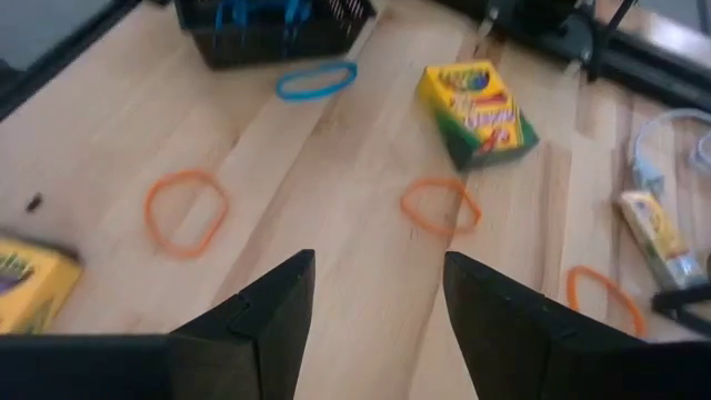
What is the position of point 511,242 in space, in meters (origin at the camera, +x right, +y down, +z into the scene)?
(0.129, 0.033, 0.292)

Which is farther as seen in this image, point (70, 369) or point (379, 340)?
point (379, 340)

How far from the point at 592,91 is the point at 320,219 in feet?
1.131

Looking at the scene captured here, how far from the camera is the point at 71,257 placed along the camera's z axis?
218 mm

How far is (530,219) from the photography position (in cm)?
30.6

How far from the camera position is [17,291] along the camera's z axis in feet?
0.622

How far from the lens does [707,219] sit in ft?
1.127

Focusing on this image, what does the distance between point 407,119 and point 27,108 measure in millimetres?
296

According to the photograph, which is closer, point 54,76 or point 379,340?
point 379,340

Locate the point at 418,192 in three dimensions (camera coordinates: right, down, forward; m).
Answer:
(0.053, -0.007, 0.295)

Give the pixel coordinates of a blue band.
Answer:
(317, 81)

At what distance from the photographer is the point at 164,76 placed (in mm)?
297

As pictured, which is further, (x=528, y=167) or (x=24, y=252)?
(x=528, y=167)

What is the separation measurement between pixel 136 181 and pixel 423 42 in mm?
301

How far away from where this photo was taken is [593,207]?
32.5cm

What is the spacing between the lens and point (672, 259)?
0.295m

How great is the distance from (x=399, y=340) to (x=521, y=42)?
0.358 metres

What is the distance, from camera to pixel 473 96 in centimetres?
31.9
